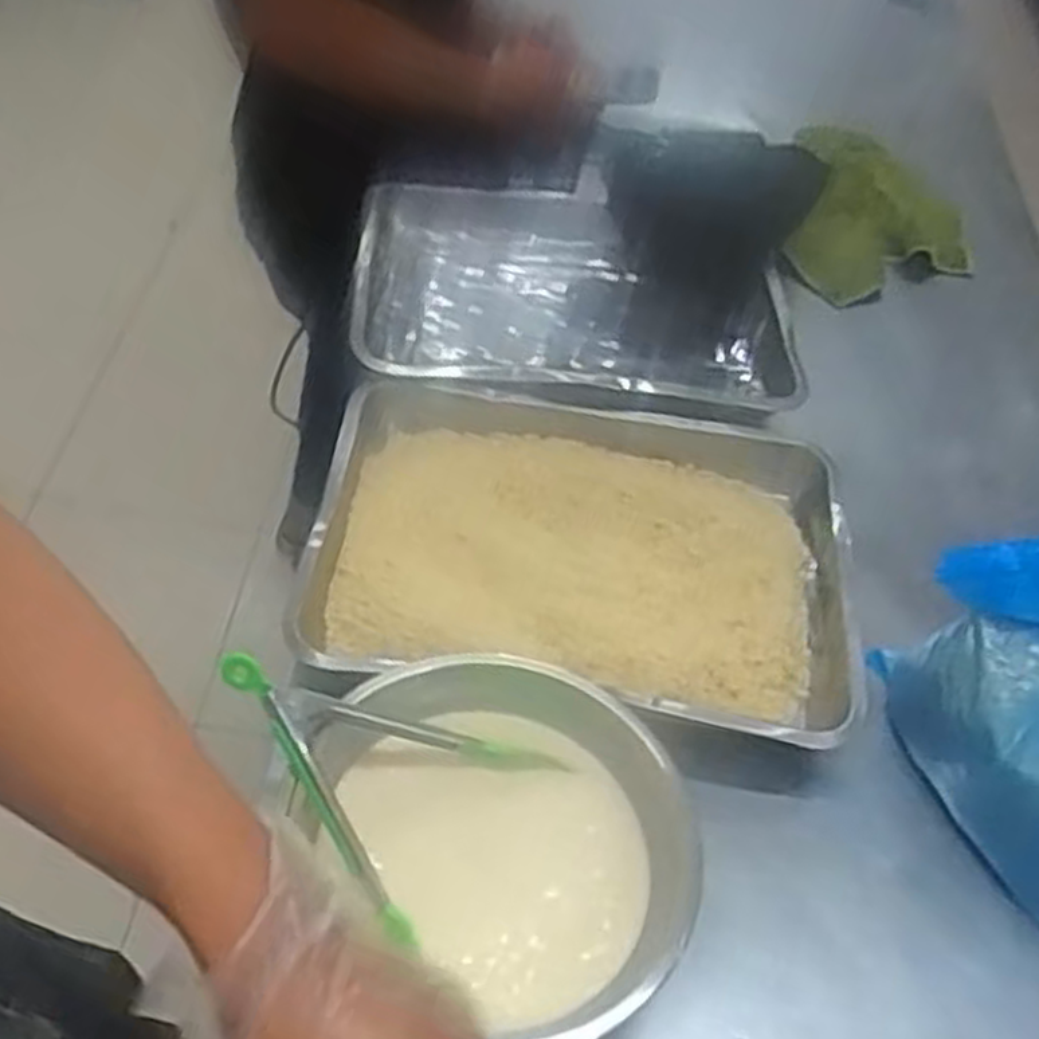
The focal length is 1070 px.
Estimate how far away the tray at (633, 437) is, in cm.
78.1
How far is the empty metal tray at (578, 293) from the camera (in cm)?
97.6
